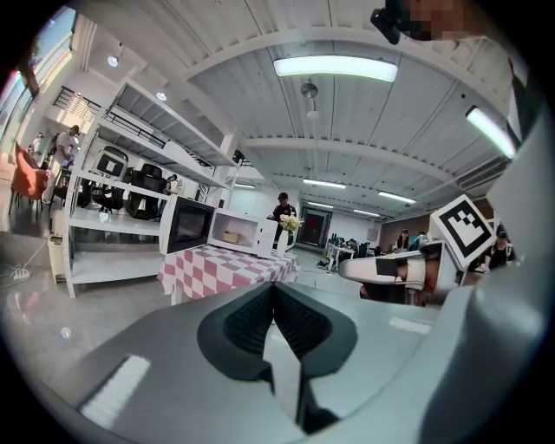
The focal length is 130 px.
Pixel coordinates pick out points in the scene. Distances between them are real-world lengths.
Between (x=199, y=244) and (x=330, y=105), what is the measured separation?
2388mm

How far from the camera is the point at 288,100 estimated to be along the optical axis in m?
1.61

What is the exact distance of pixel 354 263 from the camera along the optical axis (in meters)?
0.14

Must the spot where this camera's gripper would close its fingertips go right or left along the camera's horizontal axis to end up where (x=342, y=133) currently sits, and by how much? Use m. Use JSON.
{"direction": "right", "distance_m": 1.251}

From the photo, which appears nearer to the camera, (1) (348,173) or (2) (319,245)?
(1) (348,173)

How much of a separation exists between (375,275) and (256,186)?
16.815ft

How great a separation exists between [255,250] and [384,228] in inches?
238.40

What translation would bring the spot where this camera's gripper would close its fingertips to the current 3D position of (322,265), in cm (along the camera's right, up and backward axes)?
(155.0, -147.0, -395.7)

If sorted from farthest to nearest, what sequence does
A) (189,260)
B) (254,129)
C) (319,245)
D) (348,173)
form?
(319,245) → (348,173) → (254,129) → (189,260)

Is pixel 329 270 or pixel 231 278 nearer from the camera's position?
pixel 231 278

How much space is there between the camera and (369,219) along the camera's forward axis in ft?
14.77

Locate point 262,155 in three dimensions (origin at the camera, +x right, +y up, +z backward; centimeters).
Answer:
(-36.7, 186.8, -358.3)

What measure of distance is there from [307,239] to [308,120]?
13.101 ft

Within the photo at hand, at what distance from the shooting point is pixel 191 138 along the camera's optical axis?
1.40 meters

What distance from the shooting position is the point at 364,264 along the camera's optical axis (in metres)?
0.13

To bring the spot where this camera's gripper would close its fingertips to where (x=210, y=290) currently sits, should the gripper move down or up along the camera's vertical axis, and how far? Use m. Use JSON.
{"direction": "down", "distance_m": 0.276}

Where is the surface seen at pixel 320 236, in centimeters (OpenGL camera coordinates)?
(174.1, -63.4, -485.5)

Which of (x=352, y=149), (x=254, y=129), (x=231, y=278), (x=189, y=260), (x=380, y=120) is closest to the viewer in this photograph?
(x=231, y=278)

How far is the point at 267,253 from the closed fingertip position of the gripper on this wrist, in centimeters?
71.8

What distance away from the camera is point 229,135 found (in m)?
2.42

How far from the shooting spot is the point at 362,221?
179.60 inches

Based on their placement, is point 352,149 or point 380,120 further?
point 352,149

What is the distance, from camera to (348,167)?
304.5 centimetres

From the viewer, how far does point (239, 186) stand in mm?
5231

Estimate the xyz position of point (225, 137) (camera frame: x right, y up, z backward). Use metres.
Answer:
(-1.067, 1.765, -2.443)

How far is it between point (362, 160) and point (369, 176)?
0.81 m

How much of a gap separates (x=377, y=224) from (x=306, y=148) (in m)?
4.22
